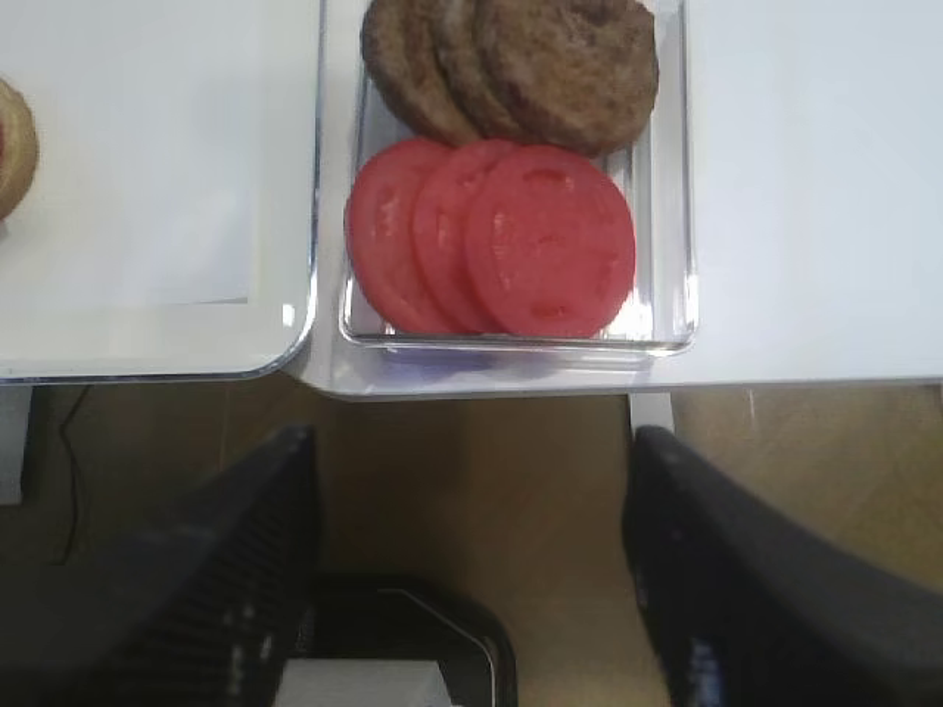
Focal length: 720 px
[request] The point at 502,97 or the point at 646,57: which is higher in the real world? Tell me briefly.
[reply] Of the point at 502,97 and the point at 646,57, the point at 502,97 is higher.
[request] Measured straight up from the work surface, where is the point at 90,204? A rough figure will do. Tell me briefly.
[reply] Relative to the work surface, the height of the point at 90,204 is 0 cm.
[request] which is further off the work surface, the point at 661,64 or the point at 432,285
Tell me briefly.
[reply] The one that's higher is the point at 432,285.
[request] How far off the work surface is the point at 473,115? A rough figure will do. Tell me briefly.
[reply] Measured up from the work surface, the point at 473,115 is at 4 cm.
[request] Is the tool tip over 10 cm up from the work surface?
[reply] yes
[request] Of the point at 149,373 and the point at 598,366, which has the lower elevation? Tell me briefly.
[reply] The one that's lower is the point at 598,366.
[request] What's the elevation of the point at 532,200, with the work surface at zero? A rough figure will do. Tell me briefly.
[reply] Measured up from the work surface, the point at 532,200 is at 4 cm.
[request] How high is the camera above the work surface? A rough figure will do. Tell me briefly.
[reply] The camera is 31 cm above the work surface.
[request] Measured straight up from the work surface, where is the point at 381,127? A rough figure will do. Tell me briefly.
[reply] The point at 381,127 is 4 cm above the work surface.
